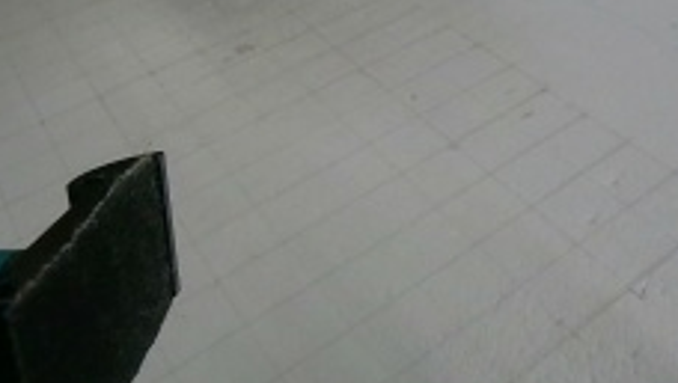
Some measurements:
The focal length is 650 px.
Given 4 centimetres, is the spot at pixel [4, 339] nearer the camera than that? Yes or no?

no

Which is the more faraway one, the spot at pixel [19, 277] or the spot at pixel [563, 13]? Tell me briefly.

The spot at pixel [563, 13] is deeper.

closer to camera: the spot at pixel [269, 123] or the spot at pixel [611, 351]? Tell me briefly.

Pretty sure it's the spot at pixel [611, 351].

